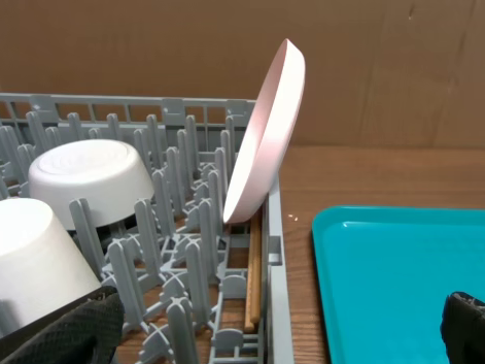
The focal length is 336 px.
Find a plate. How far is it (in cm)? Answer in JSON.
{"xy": [267, 130], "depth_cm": 24.8}
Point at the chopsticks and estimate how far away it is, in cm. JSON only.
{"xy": [252, 278], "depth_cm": 27.2}
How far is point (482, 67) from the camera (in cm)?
56.2
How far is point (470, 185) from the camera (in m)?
0.52
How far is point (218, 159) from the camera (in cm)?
35.9
